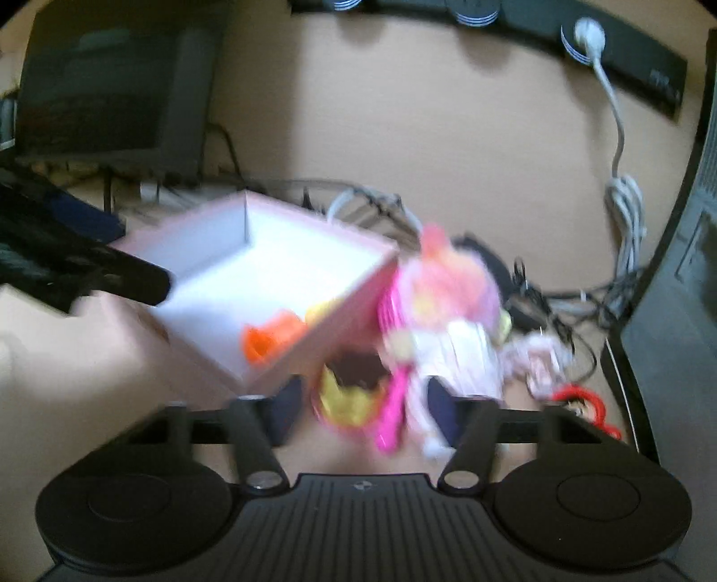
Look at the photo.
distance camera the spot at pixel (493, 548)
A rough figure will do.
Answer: 37 mm.
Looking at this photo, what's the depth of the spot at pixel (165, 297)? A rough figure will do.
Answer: 137 mm.
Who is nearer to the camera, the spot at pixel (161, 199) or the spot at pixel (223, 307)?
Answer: The spot at pixel (223, 307).
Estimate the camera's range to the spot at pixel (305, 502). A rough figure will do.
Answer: 49 mm.
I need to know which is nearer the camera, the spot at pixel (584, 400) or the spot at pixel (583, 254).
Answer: The spot at pixel (584, 400).
